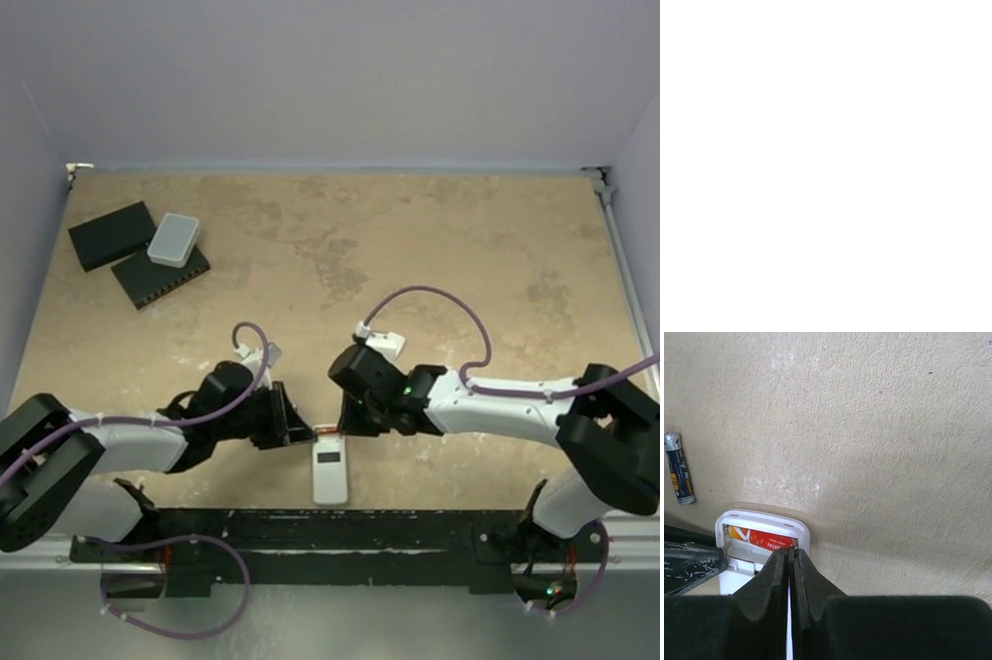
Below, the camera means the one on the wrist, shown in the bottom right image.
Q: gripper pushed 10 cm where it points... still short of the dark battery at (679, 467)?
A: no
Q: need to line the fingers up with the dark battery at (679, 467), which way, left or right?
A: Looks like left.
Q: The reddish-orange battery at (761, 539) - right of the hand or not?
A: no
